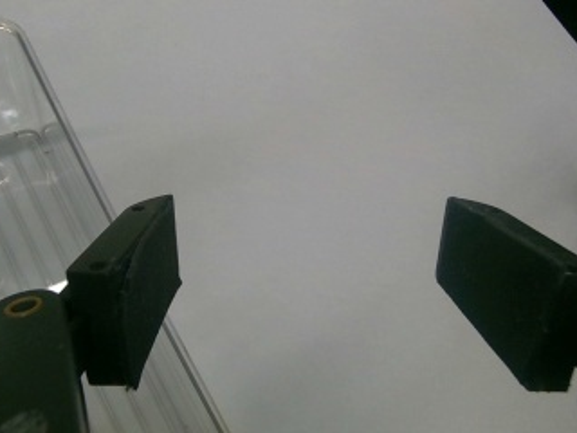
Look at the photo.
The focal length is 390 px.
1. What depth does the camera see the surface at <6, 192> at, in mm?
That's 190 millimetres.
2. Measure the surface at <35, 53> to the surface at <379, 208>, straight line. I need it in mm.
237 millimetres or so.
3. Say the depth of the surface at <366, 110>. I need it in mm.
Approximately 307 millimetres.
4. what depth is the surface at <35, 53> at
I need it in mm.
Roughly 221 millimetres from the viewpoint.
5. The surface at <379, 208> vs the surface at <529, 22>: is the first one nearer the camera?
yes
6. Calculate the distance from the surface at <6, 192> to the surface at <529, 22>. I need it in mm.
I get 524 millimetres.
